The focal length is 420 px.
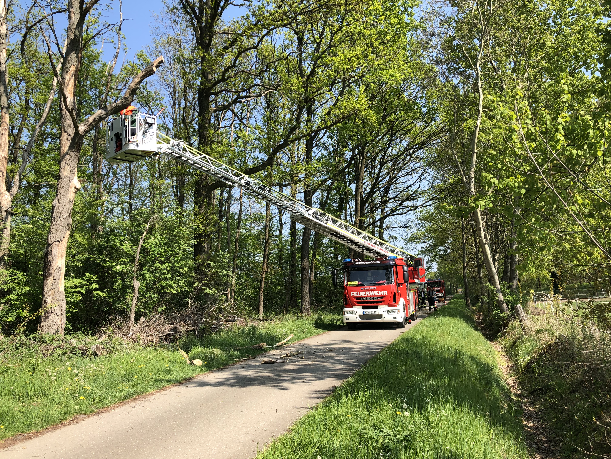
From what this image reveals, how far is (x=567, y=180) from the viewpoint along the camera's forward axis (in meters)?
7.35

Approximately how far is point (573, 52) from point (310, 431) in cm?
2123

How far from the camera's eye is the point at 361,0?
668 inches

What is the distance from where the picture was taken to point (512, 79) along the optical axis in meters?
18.0

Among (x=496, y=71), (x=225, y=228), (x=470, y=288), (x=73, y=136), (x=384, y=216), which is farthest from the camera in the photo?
(x=470, y=288)

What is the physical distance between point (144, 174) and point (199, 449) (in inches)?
755

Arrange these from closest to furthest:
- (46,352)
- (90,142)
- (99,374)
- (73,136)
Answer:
(99,374) → (46,352) → (73,136) → (90,142)

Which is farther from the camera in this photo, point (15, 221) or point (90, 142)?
point (90, 142)

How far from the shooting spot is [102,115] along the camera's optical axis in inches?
457

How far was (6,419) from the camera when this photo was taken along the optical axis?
581 cm

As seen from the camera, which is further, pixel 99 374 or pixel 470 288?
pixel 470 288

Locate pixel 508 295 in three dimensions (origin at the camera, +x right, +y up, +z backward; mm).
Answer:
(8928, -2889, -18344)

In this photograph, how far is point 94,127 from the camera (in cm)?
2241

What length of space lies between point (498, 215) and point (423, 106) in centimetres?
835

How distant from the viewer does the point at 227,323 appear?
1603cm

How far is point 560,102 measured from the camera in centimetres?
923

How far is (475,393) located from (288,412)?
3081mm

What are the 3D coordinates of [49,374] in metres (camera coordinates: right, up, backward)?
(-4.76, -2.68, -7.73)

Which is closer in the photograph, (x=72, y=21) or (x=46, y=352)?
(x=46, y=352)

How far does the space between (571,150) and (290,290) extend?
2524cm

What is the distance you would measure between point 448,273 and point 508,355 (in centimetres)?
5511

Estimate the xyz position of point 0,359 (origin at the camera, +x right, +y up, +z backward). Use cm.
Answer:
(-647, -275, -885)

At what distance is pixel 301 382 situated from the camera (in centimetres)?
827
